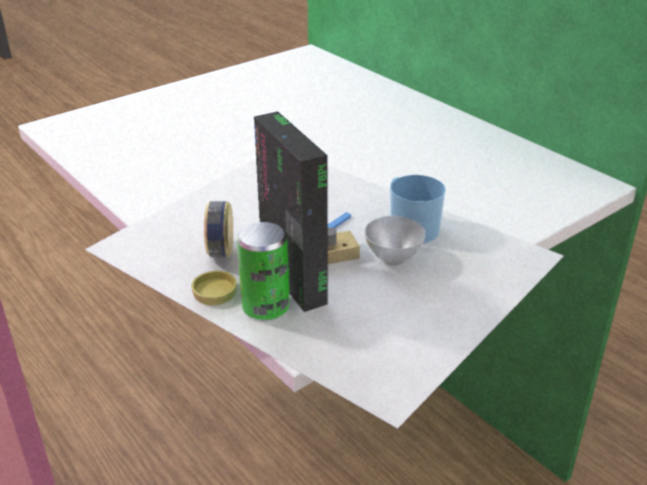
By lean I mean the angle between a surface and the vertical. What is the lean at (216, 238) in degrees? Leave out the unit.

13

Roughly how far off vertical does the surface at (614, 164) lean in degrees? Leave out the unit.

0

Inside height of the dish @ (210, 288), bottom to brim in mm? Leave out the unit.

12

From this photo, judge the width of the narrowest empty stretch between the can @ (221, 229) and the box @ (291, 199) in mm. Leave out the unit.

45

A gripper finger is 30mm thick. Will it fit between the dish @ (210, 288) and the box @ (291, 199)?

yes

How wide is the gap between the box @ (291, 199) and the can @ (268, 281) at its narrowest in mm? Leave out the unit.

9

